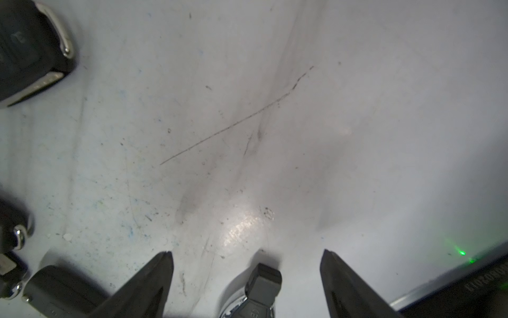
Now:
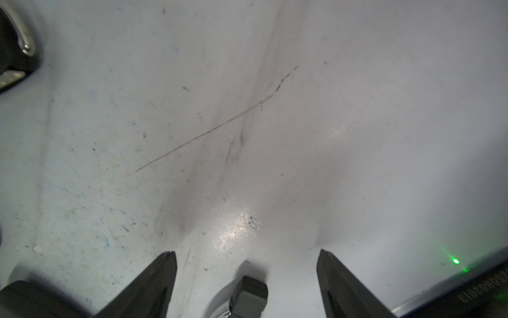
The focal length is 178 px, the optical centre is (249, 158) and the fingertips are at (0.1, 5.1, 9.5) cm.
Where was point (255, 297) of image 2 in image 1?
[270, 282]
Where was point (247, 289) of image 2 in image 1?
[263, 275]
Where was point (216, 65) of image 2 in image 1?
[237, 65]
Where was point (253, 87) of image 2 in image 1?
[271, 86]
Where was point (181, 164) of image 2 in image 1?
[202, 158]
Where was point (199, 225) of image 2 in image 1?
[217, 215]
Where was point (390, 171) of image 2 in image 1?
[397, 164]
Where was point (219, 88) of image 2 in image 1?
[239, 86]
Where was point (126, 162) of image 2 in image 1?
[151, 156]
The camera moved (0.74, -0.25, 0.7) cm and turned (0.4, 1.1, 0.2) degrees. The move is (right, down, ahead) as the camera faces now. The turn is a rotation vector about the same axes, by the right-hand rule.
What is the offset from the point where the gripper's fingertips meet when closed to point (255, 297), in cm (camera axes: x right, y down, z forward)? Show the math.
Match in image 1: (270, 282)
Lens distortion: small
Without the rotation = (270, 282) rotated by (-0.4, -1.1, -0.2) degrees = (267, 284)
Disparity in y = 284 - 297 = -13 px
Pixels from centre = 284 - 158 = 126 px
Depth = (focal length * move down - pixels from centre * move ahead) / disparity = (178 * (-0.25) - 126 * 0.7) / (-13) = (-44.5 - 88.2) / (-13) = -132.7 / (-13) = 10.2 cm
Right of the camera ~ 0.4 cm
Down from the camera ~ 7.4 cm
From the fingertips = (right, down, depth) - fingertips = (0.4, 7.4, 10.2) - (0.1, 5.1, 9.5) = (0.3, 2.3, 0.7) cm
Would the fingertips close on that exact spot? no
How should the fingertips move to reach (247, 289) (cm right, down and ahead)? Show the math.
Match in image 1: (263, 275)
Lens distortion: small
Without the rotation = (263, 275) rotated by (-0.4, -1.1, -0.2) degrees = (260, 277)
Disparity in x = 260 - 247 = 13 px
Pixels from centre = 260 - 249 = 11 px
Depth = (focal length * move right - pixels from centre * move ahead) / disparity = (178 * 0.74 - 11 * 0.7) / 13 = (131.72 - 7.7) / 13 = 124.02 / 13 = 9.5 cm
Right of the camera ~ -0.1 cm
Down from the camera ~ 6.5 cm
From the fingertips = (right, down, depth) - fingertips = (-0.1, 6.5, 9.5) - (0.1, 5.1, 9.5) = (-0.2, 1.4, 0.0) cm
Would the fingertips close on that exact spot? maybe
